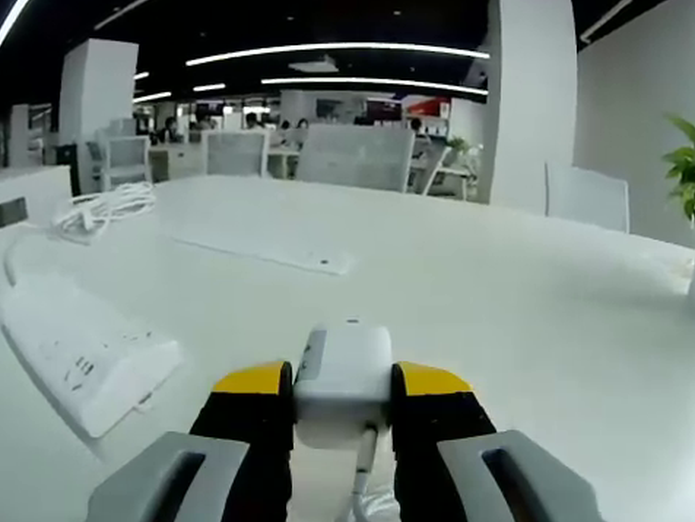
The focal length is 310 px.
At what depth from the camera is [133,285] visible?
0.888 ft

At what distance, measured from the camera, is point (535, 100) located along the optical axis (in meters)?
1.97

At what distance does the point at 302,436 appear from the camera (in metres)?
0.10

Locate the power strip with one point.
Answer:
(82, 350)

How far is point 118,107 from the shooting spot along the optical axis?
3219 millimetres

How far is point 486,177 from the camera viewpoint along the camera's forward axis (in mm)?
2436

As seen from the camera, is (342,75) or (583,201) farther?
(342,75)

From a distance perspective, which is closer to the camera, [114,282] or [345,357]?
[345,357]

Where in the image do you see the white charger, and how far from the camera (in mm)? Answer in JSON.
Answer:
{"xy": [345, 376], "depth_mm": 99}

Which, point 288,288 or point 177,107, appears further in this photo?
point 177,107

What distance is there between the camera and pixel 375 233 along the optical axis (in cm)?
50.7

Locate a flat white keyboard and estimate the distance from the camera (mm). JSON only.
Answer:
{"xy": [265, 247], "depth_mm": 404}

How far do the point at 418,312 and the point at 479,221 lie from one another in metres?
0.44

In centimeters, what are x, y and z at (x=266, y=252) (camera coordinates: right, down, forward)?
(-10.5, -1.1, 39.2)

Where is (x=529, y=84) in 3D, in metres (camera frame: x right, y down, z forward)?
(1.541, -1.432, 1.939)

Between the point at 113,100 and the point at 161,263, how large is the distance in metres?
4.82

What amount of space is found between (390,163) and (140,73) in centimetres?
570.0

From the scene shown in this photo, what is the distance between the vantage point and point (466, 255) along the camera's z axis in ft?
1.45

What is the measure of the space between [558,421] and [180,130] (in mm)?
5258

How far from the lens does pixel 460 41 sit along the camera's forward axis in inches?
127.98
